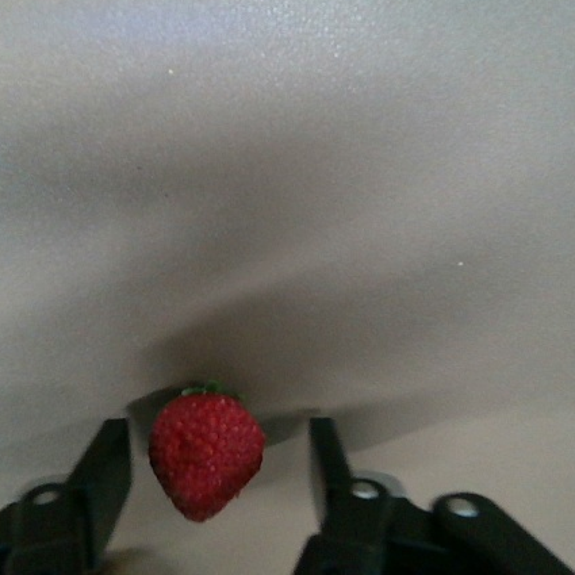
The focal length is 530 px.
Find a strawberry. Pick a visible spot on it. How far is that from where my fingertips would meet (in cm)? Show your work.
Where the fingertips would meet: pixel (219, 443), depth ≈ 16.4 cm
Strawberry: pixel (206, 443), depth ≈ 14.0 cm
Forward = object depth - fingertip depth = 14.0 - 16.4 = -2.4 cm
Right of the fingertips ≈ -0.2 cm
Down from the fingertips ≈ -0.9 cm
Total distance = sqrt(forward^2 + right^2 + down^2) = sqrt((-2.4)^2 + (-0.2)^2 + (-0.9)^2) = 2.6 cm
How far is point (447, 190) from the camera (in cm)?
13.9
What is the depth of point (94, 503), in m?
0.124
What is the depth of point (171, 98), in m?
0.129
